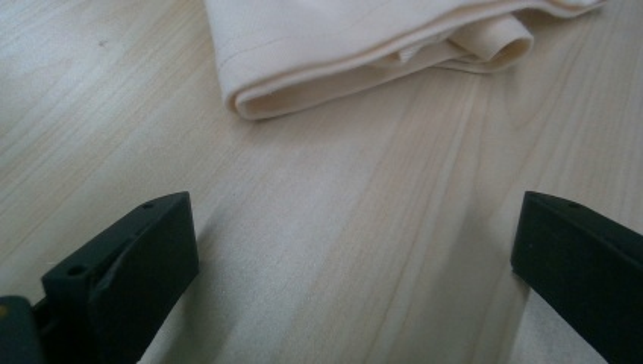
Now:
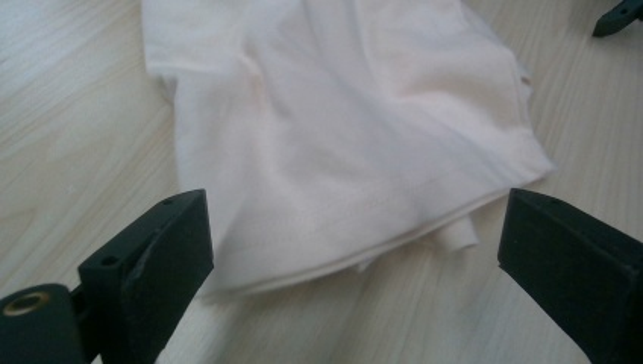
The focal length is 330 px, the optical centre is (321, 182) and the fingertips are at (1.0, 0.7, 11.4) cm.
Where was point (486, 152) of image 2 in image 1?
out of view
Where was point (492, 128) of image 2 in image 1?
out of view
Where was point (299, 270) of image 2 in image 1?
[336, 57]
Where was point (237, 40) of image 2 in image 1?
out of view
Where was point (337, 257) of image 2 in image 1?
[377, 41]
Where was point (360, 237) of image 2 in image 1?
[399, 19]
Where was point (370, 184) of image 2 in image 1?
out of view
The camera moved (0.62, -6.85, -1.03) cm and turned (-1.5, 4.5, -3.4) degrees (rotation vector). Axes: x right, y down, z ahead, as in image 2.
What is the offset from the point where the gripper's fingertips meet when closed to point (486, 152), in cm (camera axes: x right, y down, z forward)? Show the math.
Match in image 1: out of view, so can't triangulate
Estimated depth: about 15.4 cm
Right of the camera = (x - centre x) * depth / focal length = (486 - 321) * 15.4 / 330 = 7.7 cm
Down from the camera = (y - centre y) * depth / focal length = (152 - 182) * 15.4 / 330 = -1.4 cm
From the fingertips = (right, down, depth) - fingertips = (7.7, -1.4, 15.4) - (1.0, 0.7, 11.4) = (6.7, -2.1, 4.0) cm
Between the fingers? no
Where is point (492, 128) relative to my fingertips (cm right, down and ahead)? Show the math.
Match in image 1: out of view, so can't triangulate
Estimated depth: about 16.2 cm
Right of the camera = (x - centre x) * depth / focal length = (492 - 321) * 16.2 / 330 = 8.4 cm
Down from the camera = (y - centre y) * depth / focal length = (128 - 182) * 16.2 / 330 = -2.7 cm
From the fingertips = (right, down, depth) - fingertips = (8.4, -2.7, 16.2) - (1.0, 0.7, 11.4) = (7.4, -3.4, 4.8) cm
Between the fingers? no
